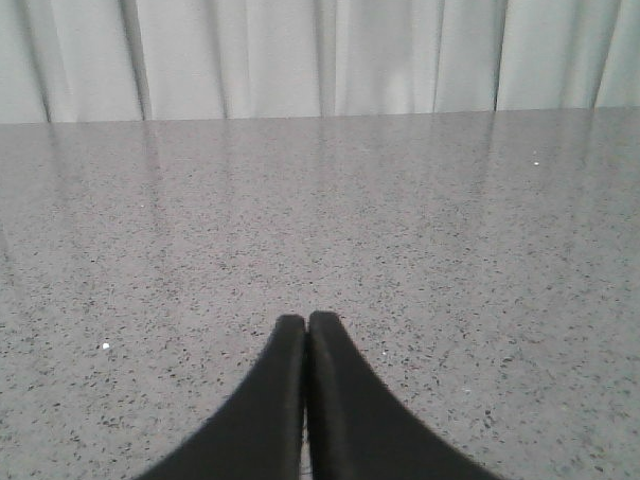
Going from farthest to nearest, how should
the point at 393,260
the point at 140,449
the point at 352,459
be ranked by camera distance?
the point at 393,260 → the point at 140,449 → the point at 352,459

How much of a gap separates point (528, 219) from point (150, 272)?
0.956 ft

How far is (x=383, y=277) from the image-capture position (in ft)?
1.142

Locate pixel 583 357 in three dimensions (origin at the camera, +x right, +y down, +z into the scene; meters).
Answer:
(0.134, 0.060, 0.276)

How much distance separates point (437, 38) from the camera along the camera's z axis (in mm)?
707

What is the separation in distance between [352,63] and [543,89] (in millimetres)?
273

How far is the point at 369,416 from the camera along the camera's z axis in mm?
75

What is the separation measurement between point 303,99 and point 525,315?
50.4 cm

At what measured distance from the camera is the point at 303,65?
27.86 inches

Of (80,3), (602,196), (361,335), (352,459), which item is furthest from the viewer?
(80,3)

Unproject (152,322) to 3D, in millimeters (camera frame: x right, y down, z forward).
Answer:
(-97, 48, 305)

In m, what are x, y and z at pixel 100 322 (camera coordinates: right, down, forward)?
(-0.128, 0.048, 0.305)

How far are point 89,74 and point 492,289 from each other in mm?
599

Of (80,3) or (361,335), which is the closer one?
(361,335)

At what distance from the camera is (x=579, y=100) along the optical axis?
0.762 m

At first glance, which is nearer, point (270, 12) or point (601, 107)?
point (270, 12)

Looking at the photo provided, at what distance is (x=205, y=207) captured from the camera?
1.494ft

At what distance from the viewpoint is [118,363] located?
10.76 inches

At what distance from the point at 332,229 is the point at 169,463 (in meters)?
0.351

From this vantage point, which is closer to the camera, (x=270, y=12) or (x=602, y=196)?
(x=602, y=196)

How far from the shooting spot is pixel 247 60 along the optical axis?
70.1cm

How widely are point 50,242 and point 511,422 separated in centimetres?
34.0

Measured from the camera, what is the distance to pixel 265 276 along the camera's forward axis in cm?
35.0
